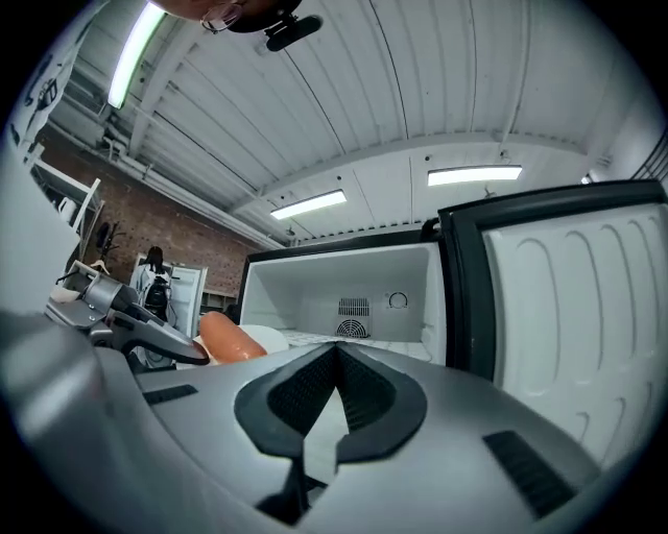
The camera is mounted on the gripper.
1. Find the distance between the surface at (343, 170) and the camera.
5 ft
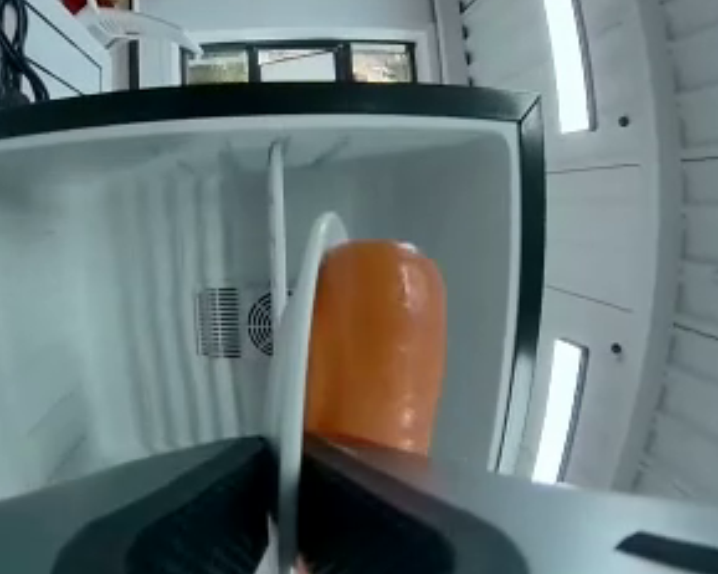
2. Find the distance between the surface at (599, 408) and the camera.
7 ft
